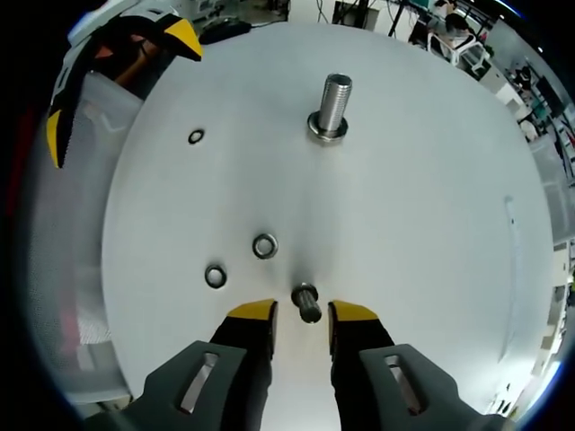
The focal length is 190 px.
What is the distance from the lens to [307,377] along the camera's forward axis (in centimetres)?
11.5

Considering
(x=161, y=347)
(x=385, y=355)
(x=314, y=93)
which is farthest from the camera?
(x=314, y=93)

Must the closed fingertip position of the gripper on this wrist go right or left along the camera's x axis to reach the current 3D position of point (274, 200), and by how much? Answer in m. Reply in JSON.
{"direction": "left", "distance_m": 0.019}

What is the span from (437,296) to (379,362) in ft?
0.434

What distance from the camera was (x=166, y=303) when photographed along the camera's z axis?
12.7cm

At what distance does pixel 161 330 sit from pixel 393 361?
18.0 centimetres

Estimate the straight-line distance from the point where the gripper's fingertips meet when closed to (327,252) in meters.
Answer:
0.045

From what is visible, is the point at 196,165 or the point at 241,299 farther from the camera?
the point at 196,165

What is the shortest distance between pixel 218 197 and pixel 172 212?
47 millimetres

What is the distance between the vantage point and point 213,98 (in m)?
0.180

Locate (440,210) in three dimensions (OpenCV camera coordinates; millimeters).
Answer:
(147, -9, 151)

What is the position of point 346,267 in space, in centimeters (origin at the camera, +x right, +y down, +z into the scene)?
(3.9, 3.6, 13.8)

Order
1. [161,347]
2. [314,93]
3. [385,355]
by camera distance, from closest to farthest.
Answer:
[385,355]
[161,347]
[314,93]

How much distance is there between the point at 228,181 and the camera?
15.3 cm

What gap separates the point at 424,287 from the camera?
133 millimetres

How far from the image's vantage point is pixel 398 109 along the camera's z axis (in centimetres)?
18.2

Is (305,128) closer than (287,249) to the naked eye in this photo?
No

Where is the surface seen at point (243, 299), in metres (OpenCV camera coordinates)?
(-0.038, 0.060, 0.131)

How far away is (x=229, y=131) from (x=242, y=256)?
0.394 ft

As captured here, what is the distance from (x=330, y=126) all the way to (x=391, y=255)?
4.59 inches

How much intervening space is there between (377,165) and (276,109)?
116 millimetres

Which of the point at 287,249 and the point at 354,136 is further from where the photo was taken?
the point at 354,136

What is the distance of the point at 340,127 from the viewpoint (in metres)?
0.148

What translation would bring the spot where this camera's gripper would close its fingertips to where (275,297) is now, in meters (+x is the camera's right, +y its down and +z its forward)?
(-0.018, -0.004, 0.006)

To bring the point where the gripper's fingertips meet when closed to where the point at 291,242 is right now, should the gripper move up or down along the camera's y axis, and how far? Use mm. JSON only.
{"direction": "up", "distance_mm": 44}

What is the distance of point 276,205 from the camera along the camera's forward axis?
0.488 ft

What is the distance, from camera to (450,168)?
16.4 centimetres
